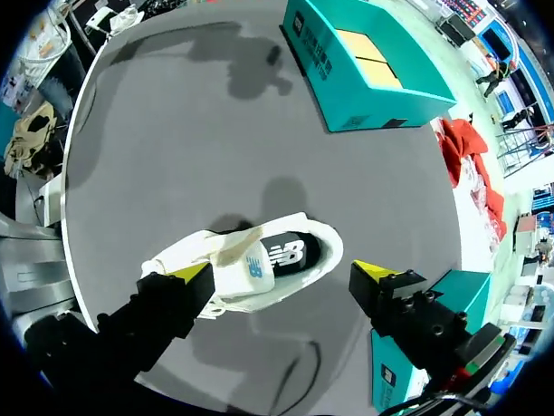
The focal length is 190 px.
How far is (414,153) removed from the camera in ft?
1.16

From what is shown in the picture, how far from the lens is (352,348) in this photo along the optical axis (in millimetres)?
291

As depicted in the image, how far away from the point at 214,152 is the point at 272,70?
8.58 inches

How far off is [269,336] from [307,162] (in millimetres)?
307

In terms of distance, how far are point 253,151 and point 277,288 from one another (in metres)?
0.21

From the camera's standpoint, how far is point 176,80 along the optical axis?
296 millimetres

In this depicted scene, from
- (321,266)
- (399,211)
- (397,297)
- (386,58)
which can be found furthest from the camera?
(386,58)

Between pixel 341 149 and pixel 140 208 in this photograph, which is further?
pixel 341 149

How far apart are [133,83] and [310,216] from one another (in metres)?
0.49

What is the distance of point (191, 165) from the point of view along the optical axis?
0.944 ft

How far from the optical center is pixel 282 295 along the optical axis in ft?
0.64

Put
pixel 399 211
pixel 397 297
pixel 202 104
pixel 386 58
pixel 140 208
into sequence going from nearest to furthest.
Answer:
pixel 397 297 < pixel 140 208 < pixel 202 104 < pixel 399 211 < pixel 386 58

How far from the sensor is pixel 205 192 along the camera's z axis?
11.30 inches

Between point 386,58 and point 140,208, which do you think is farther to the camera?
point 386,58

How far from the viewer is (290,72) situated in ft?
1.08

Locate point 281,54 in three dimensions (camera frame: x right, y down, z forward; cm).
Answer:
(1.0, -34.4, 33.3)

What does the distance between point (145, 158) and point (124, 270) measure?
20.8 centimetres

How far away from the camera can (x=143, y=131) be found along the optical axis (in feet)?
0.92

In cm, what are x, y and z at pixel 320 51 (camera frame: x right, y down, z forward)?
(7.6, -27.3, 24.7)

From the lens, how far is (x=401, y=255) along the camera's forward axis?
323 mm

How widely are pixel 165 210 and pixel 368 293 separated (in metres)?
0.30

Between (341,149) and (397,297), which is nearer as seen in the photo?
(397,297)

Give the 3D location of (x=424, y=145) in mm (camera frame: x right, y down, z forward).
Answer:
(374, -152, 363)
